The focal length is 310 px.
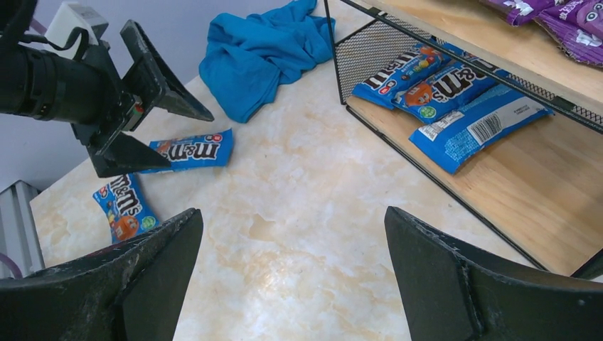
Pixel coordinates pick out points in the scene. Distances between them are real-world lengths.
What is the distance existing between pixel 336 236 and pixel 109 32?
0.462m

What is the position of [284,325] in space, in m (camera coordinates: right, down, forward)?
(-0.016, 0.144, 0.289)

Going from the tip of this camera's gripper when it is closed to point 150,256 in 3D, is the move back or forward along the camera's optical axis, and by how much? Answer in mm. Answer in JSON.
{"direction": "back", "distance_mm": 53}

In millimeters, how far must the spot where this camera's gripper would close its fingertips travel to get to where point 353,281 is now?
176

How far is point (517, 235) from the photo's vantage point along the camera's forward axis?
26.5cm

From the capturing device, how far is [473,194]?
0.293 meters

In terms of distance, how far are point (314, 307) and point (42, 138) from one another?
515mm

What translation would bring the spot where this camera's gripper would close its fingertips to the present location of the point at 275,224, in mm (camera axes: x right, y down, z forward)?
(-26, 38, 199)

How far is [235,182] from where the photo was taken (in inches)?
15.53

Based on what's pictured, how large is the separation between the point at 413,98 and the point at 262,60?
220 millimetres

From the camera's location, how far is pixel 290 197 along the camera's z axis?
361mm

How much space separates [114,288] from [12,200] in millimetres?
582

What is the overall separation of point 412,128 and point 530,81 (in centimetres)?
17.5

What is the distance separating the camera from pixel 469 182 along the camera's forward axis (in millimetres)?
299

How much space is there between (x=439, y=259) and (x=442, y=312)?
0.015m

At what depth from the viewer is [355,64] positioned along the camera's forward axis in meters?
0.373

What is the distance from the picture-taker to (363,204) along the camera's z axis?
333mm

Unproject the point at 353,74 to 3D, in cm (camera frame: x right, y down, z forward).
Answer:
(6.5, -12.2, 38.2)

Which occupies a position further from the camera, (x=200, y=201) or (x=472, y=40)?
(x=200, y=201)

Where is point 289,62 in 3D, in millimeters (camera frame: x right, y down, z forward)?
(-19, -164, 455)

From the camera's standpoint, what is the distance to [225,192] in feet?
1.278

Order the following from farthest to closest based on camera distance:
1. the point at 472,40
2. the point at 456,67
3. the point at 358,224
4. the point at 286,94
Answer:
the point at 286,94, the point at 456,67, the point at 358,224, the point at 472,40

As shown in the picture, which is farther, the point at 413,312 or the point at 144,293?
the point at 413,312

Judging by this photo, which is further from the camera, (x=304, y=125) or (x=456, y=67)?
(x=304, y=125)

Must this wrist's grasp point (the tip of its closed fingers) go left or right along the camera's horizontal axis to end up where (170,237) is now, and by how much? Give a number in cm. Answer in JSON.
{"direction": "left", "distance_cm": 4.3}

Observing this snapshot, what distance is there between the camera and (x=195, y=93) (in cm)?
51.6

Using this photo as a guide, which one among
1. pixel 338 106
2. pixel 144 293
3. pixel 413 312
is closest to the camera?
pixel 144 293
